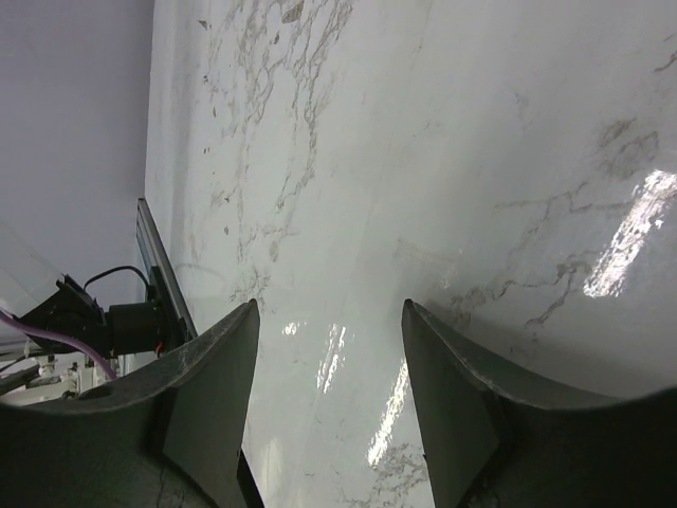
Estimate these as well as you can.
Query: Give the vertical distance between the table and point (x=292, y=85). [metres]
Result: 0.000 meters.
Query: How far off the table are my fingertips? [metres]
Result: 0.028 meters.
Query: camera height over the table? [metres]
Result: 0.106 meters.
